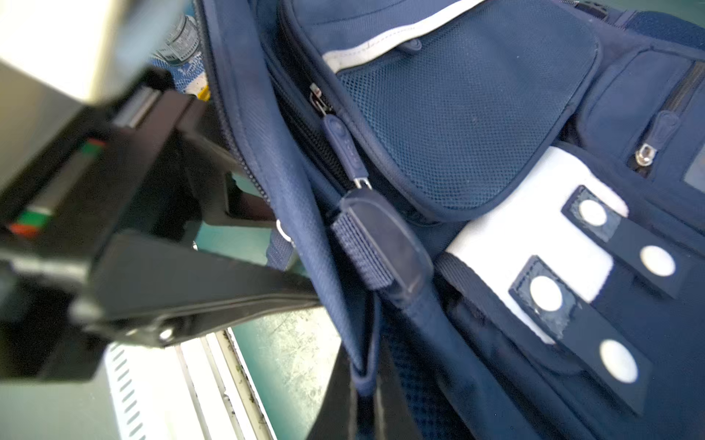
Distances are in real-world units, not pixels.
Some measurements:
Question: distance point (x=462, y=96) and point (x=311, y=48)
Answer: 8.2 cm

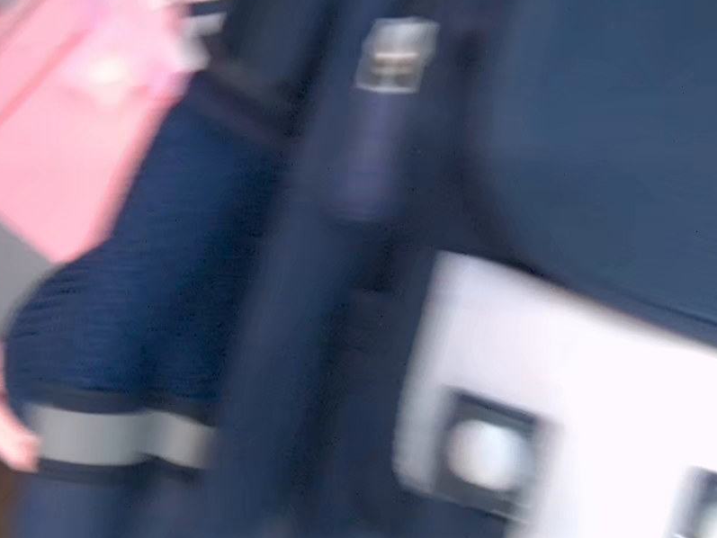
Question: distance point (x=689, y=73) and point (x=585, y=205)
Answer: 3.4 cm

